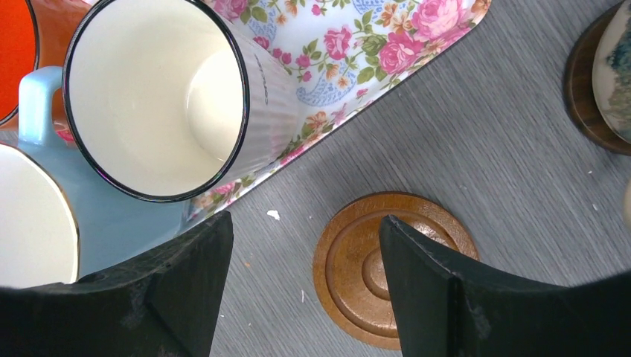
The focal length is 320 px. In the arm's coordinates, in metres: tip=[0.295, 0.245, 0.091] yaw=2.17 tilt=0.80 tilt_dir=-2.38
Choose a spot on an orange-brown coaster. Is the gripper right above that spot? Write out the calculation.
Orange-brown coaster: at (349, 277)
Spot straight below the gripper: (326, 198)
Gap right in the image ≈ 0.017 m
Gap up in the image ≈ -0.054 m
Image right, in the arm's axes = (cos(yaw), sin(yaw)) = (cos(2.17), sin(2.17)) = (-0.564, 0.826)
Image up, in the arm's axes = (-sin(yaw), cos(yaw)) = (-0.826, -0.564)
Move = gap right * image right + gap up * image up = 0.017 * (-0.564, 0.826) + (-0.054) * (-0.826, -0.564) = (0.035, 0.044) m
New position = tip + move = (0.295, 0.245) + (0.035, 0.044) = (0.330, 0.289) m
Length of the move = sqrt(0.035^2 + 0.044^2) = 0.056 m
Lined up (within 0.02 m)? 0.056 >= 0.02, so no
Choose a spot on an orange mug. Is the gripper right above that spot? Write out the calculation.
Orange mug: at (40, 21)
Spot straight below the gripper: (326, 198)
Gap right in the image ≈ -0.127 m
Gap up in the image ≈ 0.095 m
Image right, in the arm's axes = (cos(yaw), sin(yaw)) = (cos(2.17), sin(2.17)) = (-0.564, 0.826)
Image up, in the arm's axes = (-sin(yaw), cos(yaw)) = (-0.826, -0.564)
Move = gap right * image right + gap up * image up = -0.127 * (-0.564, 0.826) + 0.095 * (-0.826, -0.564) = (-0.007, -0.158) m
New position = tip + move = (0.295, 0.245) + (-0.007, -0.158) = (0.288, 0.087) m
Length of the move = sqrt((-0.007)^2 + (-0.158)^2) = 0.158 m
Lined up (within 0.02 m)? 0.158 >= 0.02, so no
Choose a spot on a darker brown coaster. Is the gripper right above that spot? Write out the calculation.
Darker brown coaster: at (583, 111)
Spot straight below the gripper: (326, 198)
Gap right in the image ≈ 0.150 m
Gap up in the image ≈ 0.055 m
Image right, in the arm's axes = (cos(yaw), sin(yaw)) = (cos(2.17), sin(2.17)) = (-0.564, 0.826)
Image up, in the arm's axes = (-sin(yaw), cos(yaw)) = (-0.826, -0.564)
Move = gap right * image right + gap up * image up = 0.150 * (-0.564, 0.826) + 0.055 * (-0.826, -0.564) = (-0.130, 0.093) m
New position = tip + move = (0.295, 0.245) + (-0.130, 0.093) = (0.165, 0.338) m
Length of the move = sqrt((-0.130)^2 + 0.093^2) = 0.160 m
Lined up (within 0.02 m)? 0.160 >= 0.02, so no
